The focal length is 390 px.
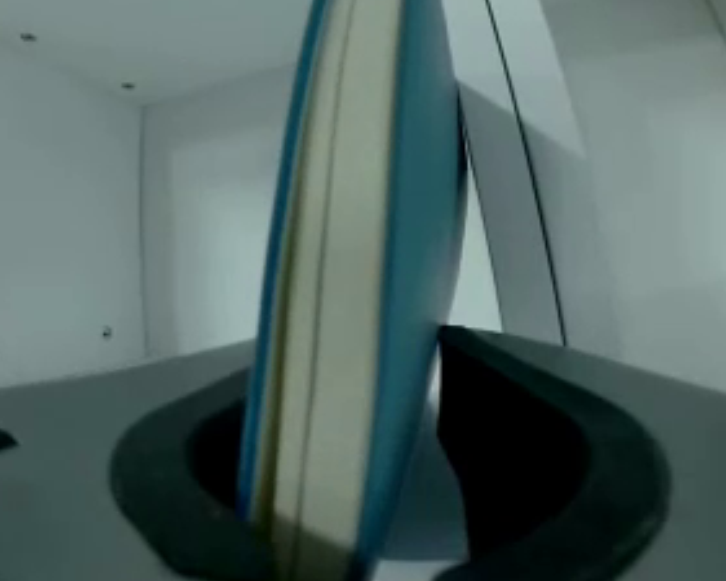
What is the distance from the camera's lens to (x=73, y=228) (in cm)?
36.0

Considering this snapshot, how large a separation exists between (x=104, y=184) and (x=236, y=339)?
222 mm

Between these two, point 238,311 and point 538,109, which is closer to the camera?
point 538,109

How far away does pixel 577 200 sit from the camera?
92 mm

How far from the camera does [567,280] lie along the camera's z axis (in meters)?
0.10

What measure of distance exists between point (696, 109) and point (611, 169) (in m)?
0.10

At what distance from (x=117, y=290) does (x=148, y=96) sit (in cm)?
22.5

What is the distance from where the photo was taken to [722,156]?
25.4cm

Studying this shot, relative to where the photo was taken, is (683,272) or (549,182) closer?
(549,182)

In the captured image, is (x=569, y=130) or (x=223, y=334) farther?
(x=223, y=334)

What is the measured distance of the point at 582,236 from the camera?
0.09m

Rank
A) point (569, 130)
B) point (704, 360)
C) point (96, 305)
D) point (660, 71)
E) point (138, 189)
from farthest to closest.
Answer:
point (138, 189)
point (96, 305)
point (704, 360)
point (660, 71)
point (569, 130)

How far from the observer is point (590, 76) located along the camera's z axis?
10.84 inches

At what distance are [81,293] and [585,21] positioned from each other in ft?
1.86

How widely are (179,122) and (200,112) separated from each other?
0.106 ft

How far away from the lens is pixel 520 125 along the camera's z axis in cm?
9.4

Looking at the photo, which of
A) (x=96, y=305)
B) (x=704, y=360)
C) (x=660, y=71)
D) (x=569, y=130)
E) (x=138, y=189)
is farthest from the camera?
(x=138, y=189)

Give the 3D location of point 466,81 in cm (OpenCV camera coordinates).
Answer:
(2.9, -5.7, 9.5)

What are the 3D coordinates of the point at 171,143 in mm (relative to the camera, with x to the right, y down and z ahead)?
(-231, -159, 421)

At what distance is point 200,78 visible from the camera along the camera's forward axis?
0.37 meters

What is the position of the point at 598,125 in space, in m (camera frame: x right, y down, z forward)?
(0.207, -0.131, 0.282)

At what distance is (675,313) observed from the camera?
29.3 cm

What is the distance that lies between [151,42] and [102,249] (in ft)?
0.74
